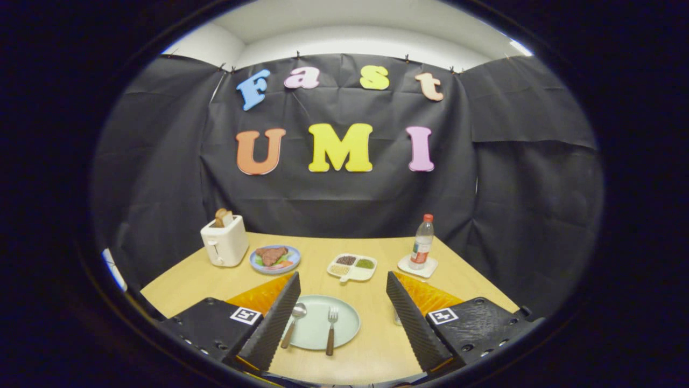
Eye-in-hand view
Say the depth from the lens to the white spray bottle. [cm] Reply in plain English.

I can't spot any white spray bottle.

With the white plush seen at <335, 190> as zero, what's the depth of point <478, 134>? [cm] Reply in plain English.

I don't see any white plush in this image.

